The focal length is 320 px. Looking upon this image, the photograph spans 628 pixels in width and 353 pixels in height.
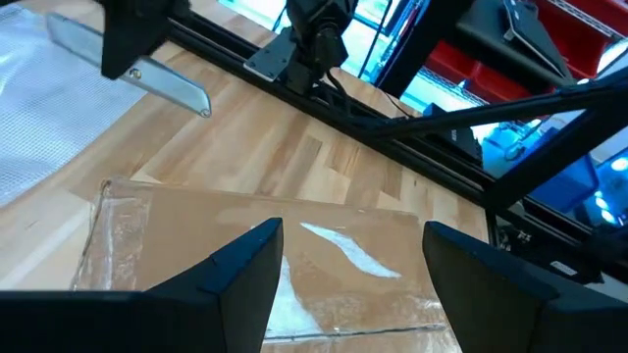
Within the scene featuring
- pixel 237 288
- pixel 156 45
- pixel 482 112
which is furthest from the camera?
pixel 482 112

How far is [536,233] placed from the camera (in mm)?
514

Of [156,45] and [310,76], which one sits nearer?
[156,45]

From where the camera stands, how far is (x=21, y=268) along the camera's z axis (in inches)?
9.37

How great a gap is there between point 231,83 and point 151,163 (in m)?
0.18

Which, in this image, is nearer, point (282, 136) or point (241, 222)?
point (241, 222)

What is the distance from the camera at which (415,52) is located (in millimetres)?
889

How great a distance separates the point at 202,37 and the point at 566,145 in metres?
0.53

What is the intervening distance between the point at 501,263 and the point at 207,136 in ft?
1.20

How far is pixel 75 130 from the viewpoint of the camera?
0.32 meters

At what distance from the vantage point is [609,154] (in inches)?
84.55

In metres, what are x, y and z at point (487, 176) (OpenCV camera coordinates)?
(0.282, -0.004, 0.523)

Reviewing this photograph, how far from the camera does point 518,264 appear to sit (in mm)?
68

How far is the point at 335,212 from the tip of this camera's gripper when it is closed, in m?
0.28

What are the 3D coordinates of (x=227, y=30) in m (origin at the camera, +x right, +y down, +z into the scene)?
(-0.145, -0.240, 0.509)

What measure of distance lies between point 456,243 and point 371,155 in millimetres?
415

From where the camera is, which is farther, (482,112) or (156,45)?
(482,112)

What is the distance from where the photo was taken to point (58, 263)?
24.8 centimetres

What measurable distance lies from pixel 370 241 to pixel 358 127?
0.608ft

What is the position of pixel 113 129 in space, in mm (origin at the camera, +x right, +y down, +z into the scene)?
(-221, -54, 341)

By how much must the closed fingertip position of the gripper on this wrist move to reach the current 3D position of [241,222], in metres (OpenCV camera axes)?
(-0.089, 0.026, 0.226)

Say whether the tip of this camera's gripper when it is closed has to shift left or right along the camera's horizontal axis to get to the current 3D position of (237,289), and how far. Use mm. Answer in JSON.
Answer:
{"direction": "left", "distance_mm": 26}

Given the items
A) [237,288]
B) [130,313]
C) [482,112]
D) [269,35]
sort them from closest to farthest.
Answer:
[130,313] → [237,288] → [482,112] → [269,35]

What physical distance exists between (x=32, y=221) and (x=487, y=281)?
1.093ft

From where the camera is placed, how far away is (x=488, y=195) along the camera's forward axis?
0.50 meters

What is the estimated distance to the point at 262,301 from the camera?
84 mm

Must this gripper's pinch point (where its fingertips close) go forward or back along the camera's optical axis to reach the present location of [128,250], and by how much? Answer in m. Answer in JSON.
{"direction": "forward", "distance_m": 0.166}
